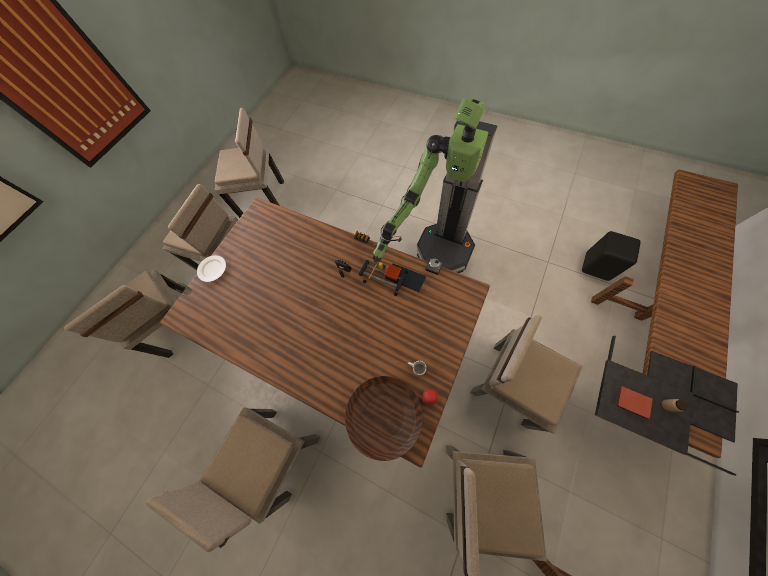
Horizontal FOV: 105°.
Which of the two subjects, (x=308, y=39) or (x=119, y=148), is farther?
(x=308, y=39)

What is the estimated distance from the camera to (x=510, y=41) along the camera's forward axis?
301.7 cm

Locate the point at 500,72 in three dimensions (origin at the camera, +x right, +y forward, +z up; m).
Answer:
(1.311, 3.299, 2.426)

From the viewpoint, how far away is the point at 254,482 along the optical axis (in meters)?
1.84

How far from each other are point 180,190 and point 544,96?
14.510 feet

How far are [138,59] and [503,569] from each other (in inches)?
204.44

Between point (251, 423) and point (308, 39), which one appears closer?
point (251, 423)

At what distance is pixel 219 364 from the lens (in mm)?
2712

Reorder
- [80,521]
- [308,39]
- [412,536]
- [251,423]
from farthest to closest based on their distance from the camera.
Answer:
[308,39] → [80,521] → [412,536] → [251,423]

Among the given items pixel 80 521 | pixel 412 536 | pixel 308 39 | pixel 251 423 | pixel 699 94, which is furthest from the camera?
pixel 308 39

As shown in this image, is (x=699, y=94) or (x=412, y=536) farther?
(x=699, y=94)

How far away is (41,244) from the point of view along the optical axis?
8.628 feet

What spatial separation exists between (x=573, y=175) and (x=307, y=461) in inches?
152.58

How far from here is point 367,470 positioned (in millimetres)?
2293

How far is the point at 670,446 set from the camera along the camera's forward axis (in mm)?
1762

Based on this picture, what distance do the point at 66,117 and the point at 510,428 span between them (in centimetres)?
439.3

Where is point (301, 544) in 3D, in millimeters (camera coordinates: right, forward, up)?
(-603, 2143, -1875)

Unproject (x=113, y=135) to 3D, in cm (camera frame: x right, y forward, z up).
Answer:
(-250.8, 271.7, 141.4)

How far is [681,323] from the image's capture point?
2.06m

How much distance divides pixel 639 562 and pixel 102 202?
5347mm

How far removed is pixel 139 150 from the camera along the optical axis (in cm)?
304.2

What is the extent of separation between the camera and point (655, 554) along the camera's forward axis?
6.477 ft

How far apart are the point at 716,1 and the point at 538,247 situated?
2162 millimetres
